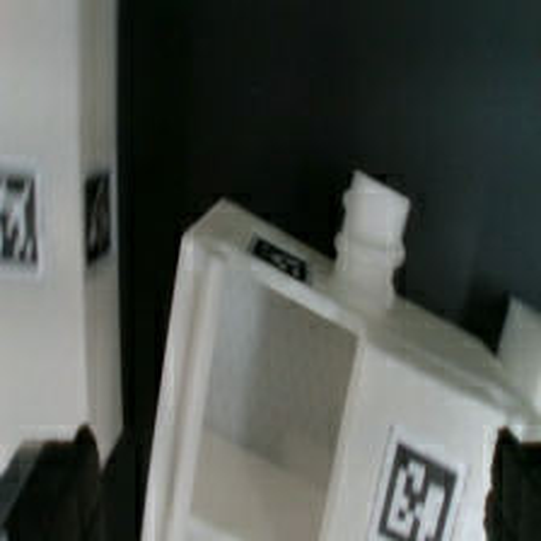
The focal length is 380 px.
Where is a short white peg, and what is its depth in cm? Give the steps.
Position in the image: (370, 225)
Endpoints: (336, 235), (401, 247)
Span in the image = √((401 − 336)² + (247 − 235)²) = 66 px
True span ≈ 2.2 cm
Depth = focal length × true span ÷ span in the image = 380 × 2.2 ÷ 66 = 12.7 cm
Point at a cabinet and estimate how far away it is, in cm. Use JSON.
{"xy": [230, 315], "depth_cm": 17.9}
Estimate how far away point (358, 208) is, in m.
0.13
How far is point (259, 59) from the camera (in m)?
0.17
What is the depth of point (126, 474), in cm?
19.5
